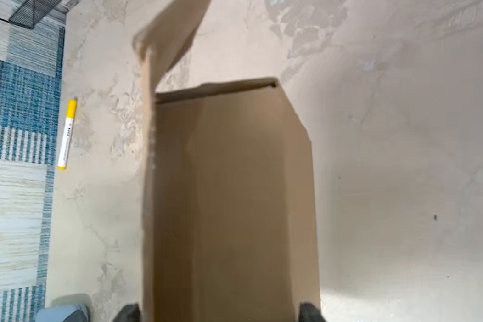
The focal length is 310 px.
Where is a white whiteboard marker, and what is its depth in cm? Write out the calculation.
Location: (72, 107)
Edge pixels: (61, 169), (73, 100)
Span in the image = sqrt((73 - 61)^2 + (169 - 100)^2) = 70 px
Actual span ≈ 14.1 cm
Distance = focal length * actual span / span in the image = 310 * 14.1 / 70 = 62.4 cm
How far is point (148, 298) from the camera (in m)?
0.087
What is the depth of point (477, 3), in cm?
24.3
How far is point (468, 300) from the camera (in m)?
0.222
